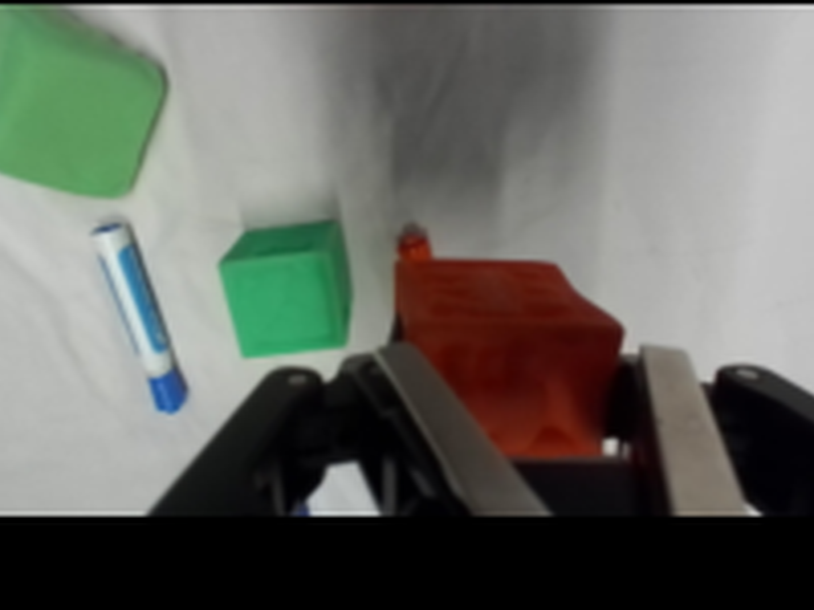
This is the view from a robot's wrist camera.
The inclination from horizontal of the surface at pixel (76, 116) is 40°.
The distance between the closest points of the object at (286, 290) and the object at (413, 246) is 0.029 m.
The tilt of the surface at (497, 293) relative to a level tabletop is 88°.
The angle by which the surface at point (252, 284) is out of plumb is 87°.
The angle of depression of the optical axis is 66°.
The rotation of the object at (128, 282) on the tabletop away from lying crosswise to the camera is 81°.
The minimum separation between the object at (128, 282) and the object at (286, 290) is 0.063 m.
